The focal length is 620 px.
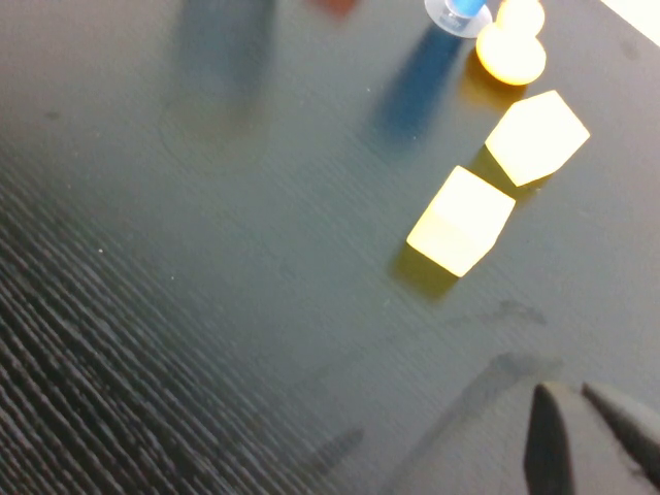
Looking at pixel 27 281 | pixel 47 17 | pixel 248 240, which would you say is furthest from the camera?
pixel 47 17

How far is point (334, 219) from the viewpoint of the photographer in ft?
1.074

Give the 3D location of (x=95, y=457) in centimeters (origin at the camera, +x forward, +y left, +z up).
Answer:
(24.3, 8.8, -7.8)

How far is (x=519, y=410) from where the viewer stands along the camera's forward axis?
0.991 feet

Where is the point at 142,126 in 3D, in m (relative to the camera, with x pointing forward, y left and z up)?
(0.323, 0.092, 0.067)

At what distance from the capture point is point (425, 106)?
1.269 feet

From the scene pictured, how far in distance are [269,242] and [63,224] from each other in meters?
0.095

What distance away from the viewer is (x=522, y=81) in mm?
416

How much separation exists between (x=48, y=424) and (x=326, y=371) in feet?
0.381

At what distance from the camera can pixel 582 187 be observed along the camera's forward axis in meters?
0.389

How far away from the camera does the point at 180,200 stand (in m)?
0.308

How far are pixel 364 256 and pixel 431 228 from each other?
37mm

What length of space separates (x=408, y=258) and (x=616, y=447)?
0.239 meters

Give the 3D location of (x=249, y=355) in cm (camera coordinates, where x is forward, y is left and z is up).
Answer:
(27.9, 3.3, -4.5)

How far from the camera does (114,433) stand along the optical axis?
24.9 cm

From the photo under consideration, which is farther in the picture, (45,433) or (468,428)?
(468,428)

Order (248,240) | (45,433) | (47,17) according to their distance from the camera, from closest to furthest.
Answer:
(45,433)
(248,240)
(47,17)

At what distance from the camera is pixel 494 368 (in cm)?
31.0

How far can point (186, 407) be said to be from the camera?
26.1 centimetres

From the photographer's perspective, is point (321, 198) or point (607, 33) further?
point (607, 33)

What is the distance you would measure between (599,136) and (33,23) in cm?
35.1

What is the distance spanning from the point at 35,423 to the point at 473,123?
0.962 feet

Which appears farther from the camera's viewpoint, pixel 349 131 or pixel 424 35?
pixel 424 35
